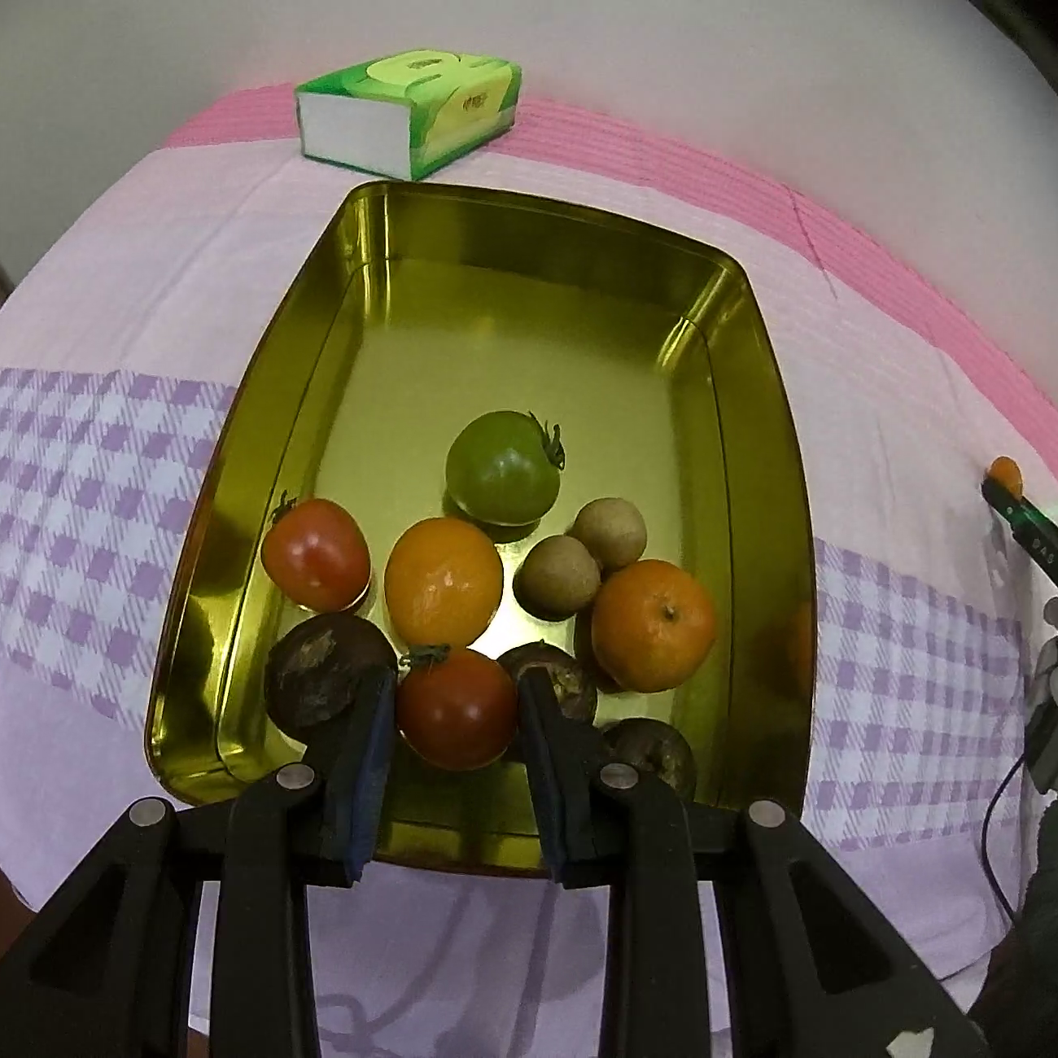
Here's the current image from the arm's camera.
<question>To look directly at the red tomato near (314,545), should a person facing the camera head-on turn right or left? Format: JSON</question>
<answer>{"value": "right"}</answer>
<question>From the camera's view, the green tomato near (504,465) is on which side of the red tomato near (314,545): left or right? Format: JSON</question>
<answer>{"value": "right"}</answer>
